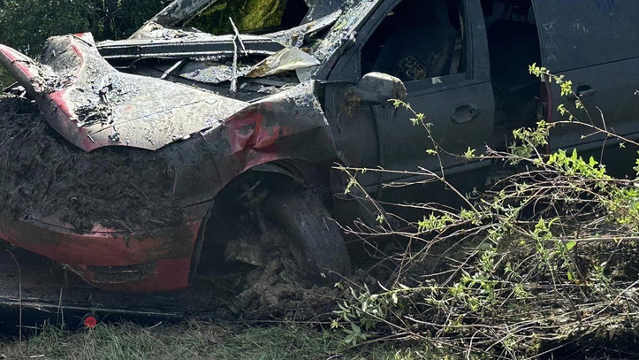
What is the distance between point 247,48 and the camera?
575 centimetres

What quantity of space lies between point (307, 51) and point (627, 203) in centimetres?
185

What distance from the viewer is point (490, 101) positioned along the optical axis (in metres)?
5.94

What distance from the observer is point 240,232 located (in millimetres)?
5392

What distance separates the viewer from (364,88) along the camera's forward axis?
516 centimetres

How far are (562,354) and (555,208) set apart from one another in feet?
2.76

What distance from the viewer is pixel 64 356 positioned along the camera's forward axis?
480 centimetres

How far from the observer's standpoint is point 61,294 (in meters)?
5.01

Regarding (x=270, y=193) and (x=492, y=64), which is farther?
(x=492, y=64)

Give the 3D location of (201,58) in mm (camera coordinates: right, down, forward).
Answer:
(-666, -681, 5770)

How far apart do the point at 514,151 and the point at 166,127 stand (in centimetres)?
220

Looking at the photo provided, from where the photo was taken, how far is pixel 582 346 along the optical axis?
4.90 meters

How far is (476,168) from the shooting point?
5.97 metres

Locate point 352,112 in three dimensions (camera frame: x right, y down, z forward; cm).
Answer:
(17, -36, 545)

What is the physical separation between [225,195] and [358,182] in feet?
2.39

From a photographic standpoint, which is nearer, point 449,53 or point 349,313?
point 349,313

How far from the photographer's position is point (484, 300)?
4.97 m

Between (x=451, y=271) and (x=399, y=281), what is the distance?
311 millimetres

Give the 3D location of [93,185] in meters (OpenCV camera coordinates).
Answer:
(-1.06, 0.02, 4.83)

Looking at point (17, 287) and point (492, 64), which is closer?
point (17, 287)

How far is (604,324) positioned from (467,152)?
110 centimetres
